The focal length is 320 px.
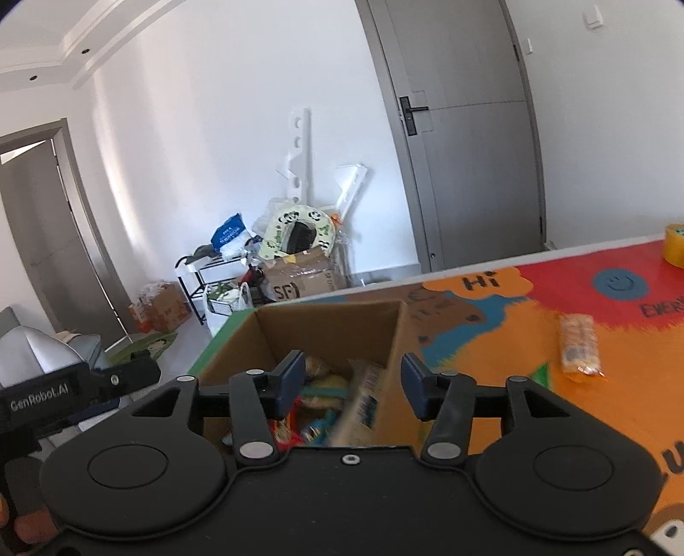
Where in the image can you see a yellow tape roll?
(676, 244)

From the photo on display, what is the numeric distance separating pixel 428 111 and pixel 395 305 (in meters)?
1.671

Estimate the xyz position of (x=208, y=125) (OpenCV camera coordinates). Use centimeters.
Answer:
(-92.0, -100.2, 171.1)

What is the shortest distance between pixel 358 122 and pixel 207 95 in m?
0.992

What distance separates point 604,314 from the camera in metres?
0.302

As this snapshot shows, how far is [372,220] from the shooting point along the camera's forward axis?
190.3 cm

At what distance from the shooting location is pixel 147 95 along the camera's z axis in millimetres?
1611

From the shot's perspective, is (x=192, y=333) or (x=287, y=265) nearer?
(x=287, y=265)

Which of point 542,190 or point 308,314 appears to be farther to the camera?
point 542,190

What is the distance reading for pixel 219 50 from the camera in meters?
1.467

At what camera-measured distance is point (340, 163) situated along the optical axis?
1756mm

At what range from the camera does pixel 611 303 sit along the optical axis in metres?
0.312

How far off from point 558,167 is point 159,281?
9.654ft

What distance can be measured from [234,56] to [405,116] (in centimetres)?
111.3

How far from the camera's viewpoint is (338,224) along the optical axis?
66.37 inches

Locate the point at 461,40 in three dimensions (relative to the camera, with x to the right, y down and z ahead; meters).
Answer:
(0.611, -1.361, 1.333)

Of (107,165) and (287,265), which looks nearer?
(287,265)

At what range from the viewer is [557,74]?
103.1cm
